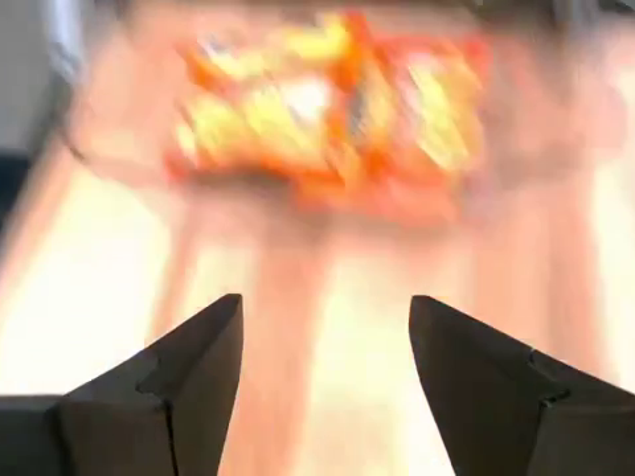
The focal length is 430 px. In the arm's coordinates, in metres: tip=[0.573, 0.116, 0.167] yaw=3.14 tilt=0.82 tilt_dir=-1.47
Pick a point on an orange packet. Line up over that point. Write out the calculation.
Orange packet: at (330, 113)
Spot straight below the gripper: (343, 388)
Offset right in the image ≈ 0.001 m
Offset up in the image ≈ 0.141 m
Image right, in the arm's axes = (cos(yaw), sin(yaw)) = (cos(3.14), sin(3.14)) = (-1.000, 0.002)
Image up, in the arm's axes = (-sin(yaw), cos(yaw)) = (-0.002, -1.000)
Move = offset right × image right + offset up × image up = 0.001 × (-1.000, 0.002) + 0.141 × (-0.002, -1.000) = (-0.001, -0.141) m
New position = tip + move = (0.573, 0.116) + (-0.001, -0.141) = (0.572, -0.025) m
Distance to move = √((-0.001)² + (-0.141)²) = 0.141 m
Lined up before the move (within 0.02 m)? 0.141 ≥ 0.02, so no
